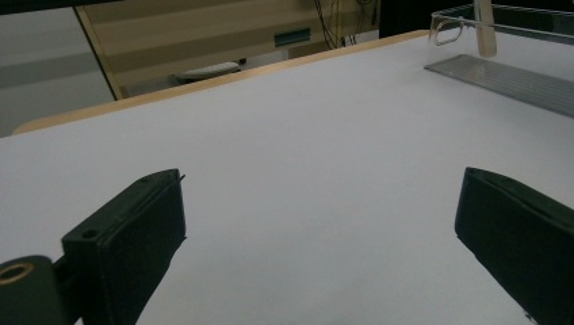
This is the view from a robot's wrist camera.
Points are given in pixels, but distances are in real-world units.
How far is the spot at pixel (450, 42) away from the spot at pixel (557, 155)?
20.6 centimetres
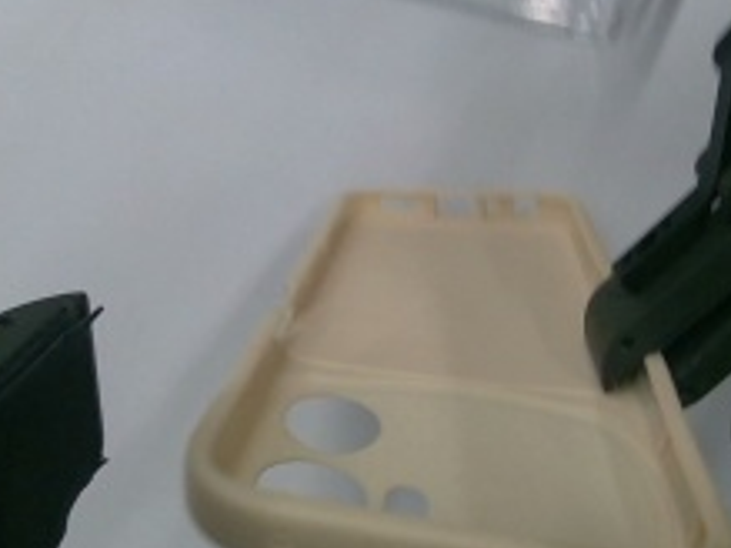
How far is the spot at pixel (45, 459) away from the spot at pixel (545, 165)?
23.7 centimetres
